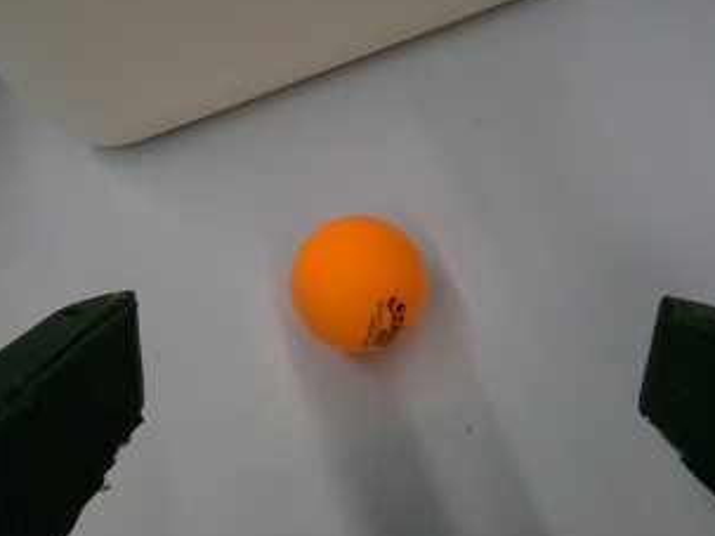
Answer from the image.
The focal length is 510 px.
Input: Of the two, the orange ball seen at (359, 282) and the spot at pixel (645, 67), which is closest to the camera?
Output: The orange ball seen at (359, 282).
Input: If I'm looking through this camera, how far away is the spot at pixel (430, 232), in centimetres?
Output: Looks like 18.3 cm.
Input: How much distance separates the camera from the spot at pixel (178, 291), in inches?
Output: 7.2 in, roughly.
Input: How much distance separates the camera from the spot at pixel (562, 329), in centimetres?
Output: 16.3 cm or so.
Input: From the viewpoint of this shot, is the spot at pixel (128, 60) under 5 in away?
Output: No
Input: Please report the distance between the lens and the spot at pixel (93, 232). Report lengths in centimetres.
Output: The depth is 19.7 cm.
